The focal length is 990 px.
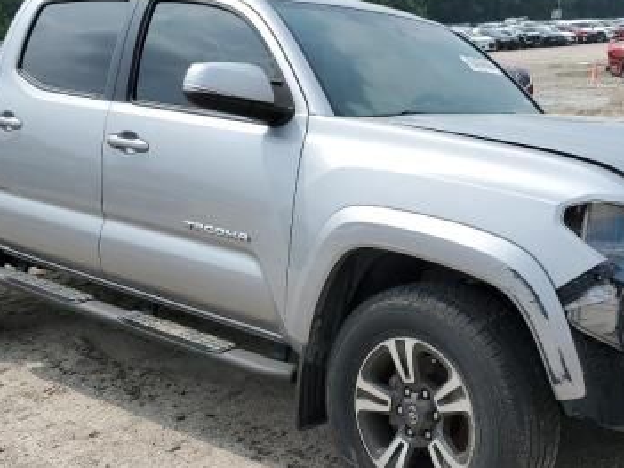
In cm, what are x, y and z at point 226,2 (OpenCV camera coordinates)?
(-35, -94, 410)

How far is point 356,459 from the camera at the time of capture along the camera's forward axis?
11.3ft

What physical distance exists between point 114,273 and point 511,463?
212 centimetres

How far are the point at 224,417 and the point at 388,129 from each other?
1705mm

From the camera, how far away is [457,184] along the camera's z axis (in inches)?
123

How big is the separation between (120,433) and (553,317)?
87.3 inches

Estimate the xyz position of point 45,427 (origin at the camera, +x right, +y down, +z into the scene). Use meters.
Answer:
(-1.17, 0.86, 4.37)

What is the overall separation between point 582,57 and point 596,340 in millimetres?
43675

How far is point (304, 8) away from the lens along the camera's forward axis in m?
4.15

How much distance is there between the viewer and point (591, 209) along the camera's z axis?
2901 millimetres

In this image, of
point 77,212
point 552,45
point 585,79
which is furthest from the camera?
point 552,45

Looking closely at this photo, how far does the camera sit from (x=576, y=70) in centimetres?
3417

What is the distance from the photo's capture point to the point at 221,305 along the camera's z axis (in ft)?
12.8

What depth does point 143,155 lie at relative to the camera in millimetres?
4100

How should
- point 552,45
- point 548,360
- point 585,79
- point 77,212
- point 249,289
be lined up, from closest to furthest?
point 548,360 → point 249,289 → point 77,212 → point 585,79 → point 552,45

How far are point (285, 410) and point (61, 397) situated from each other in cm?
109

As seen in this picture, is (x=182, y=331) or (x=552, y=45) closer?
(x=182, y=331)

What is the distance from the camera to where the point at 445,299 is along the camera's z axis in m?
3.15

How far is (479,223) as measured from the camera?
119 inches

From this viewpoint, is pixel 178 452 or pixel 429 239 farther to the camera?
pixel 178 452

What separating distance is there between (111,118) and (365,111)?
120 centimetres

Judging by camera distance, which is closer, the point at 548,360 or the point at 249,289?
the point at 548,360

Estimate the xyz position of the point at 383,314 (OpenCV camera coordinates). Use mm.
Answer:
(237, 267, 3266)
